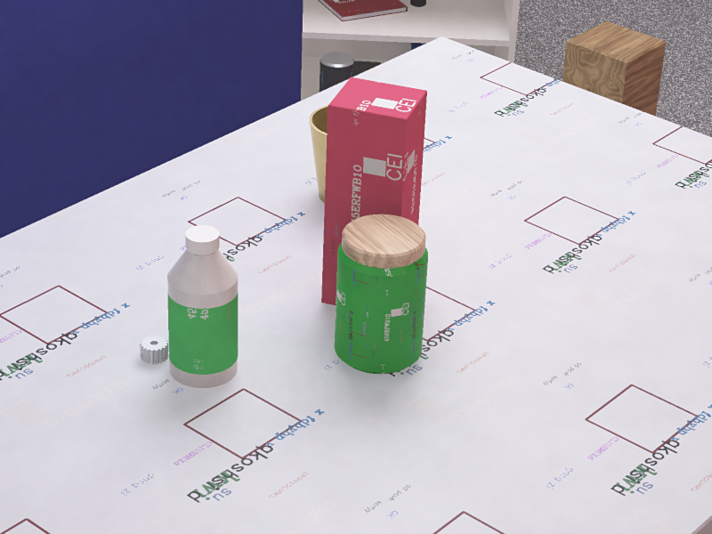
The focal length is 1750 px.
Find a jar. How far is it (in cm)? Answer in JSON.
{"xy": [381, 294], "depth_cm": 157.6}
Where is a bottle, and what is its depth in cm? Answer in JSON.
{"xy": [203, 312], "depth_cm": 155.6}
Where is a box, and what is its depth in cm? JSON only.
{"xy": [370, 161], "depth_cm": 163.2}
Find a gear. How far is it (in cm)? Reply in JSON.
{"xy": [154, 350], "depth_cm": 162.2}
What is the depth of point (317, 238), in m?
1.84
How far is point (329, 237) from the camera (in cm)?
168.9
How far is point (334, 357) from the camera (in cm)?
165.0
